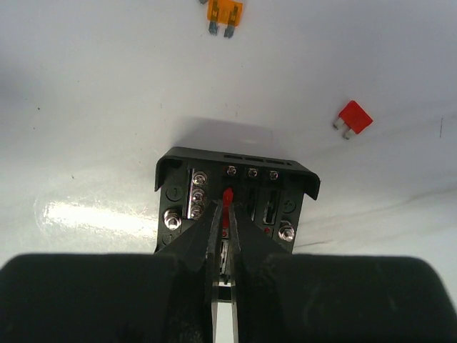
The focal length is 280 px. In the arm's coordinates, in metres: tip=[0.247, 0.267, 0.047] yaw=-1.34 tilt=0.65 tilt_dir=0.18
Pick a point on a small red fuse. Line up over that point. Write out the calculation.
Small red fuse: at (353, 116)
Spot straight below the gripper: (220, 188)
Error right in the picture ≈ 0.084 m
Error up in the picture ≈ 0.046 m
Picture right, in the arm's axes = (cos(yaw), sin(yaw)) = (cos(-1.34), sin(-1.34)) = (0.229, -0.973)
Picture up, in the arm's axes = (-sin(yaw), cos(yaw)) = (0.973, 0.229)
Move = error right × picture right + error up × picture up = 0.084 × (0.229, -0.973) + 0.046 × (0.973, 0.229) = (0.064, -0.071) m
New position = tip + move = (0.247, 0.267) + (0.064, -0.071) = (0.311, 0.196) m
Length of the move = √(0.064² + (-0.071)²) = 0.096 m
Lined up already (within 0.02 m)? 0.096 ≥ 0.02, so no
